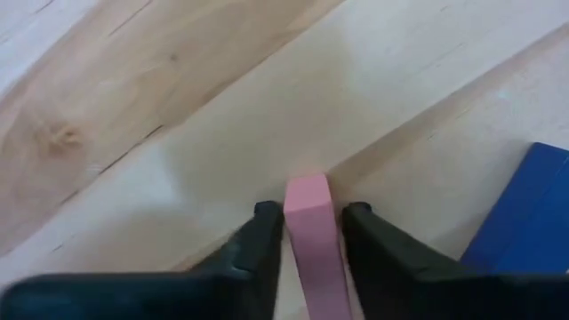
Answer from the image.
Q1. Looking at this photo, what's the depth of the pink block at (309, 226)? In centimetres, please. Digits only.
A1. 8.4

Q2. Compute the norm of the vector from the pink block at (309, 226) to the dark blue block at (528, 213). In centimetres, please. Digits only.
A2. 7.1

Q3. Is distance camera to pixel (272, 72) smaller than 4.8 centimetres? Write 1 for yes and 0 for no.
A3. 0

Q4. I need to know if the dark blue block at (528, 213) is closer than 20 centimetres to the camera. Write 1 for yes and 0 for no.
A4. 1

Q5. Pixel (145, 243) vs pixel (87, 58): is the first one nearer the camera? Write 1 for yes and 0 for no.
A5. 0

Q6. I'd like the distance from the camera to pixel (239, 160). In centimetres, please. Digits only.
A6. 10.1

